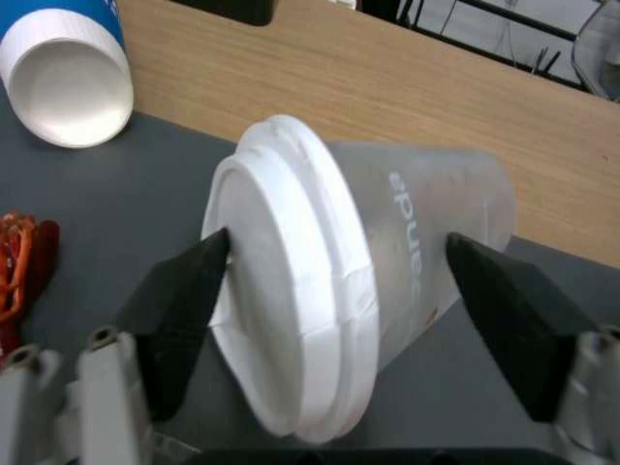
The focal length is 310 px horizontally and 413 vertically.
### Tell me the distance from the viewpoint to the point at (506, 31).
217.9 cm

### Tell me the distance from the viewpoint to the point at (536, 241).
22.5 cm

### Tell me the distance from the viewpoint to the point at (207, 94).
23.8 cm

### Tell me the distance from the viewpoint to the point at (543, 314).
8.3 cm

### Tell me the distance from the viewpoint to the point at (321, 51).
30.7 cm

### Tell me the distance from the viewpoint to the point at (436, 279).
13.3 cm

